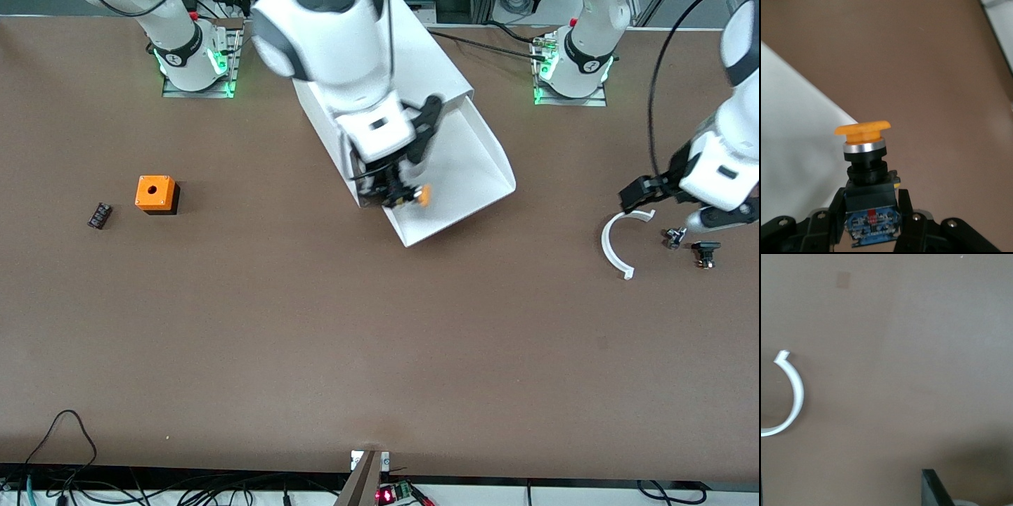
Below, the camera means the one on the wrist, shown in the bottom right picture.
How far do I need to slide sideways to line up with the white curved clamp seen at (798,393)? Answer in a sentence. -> In the left-right direction, the white curved clamp seen at (798,393) is displaced from the claw by 10.4cm to the left.
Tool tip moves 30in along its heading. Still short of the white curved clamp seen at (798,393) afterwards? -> Nope
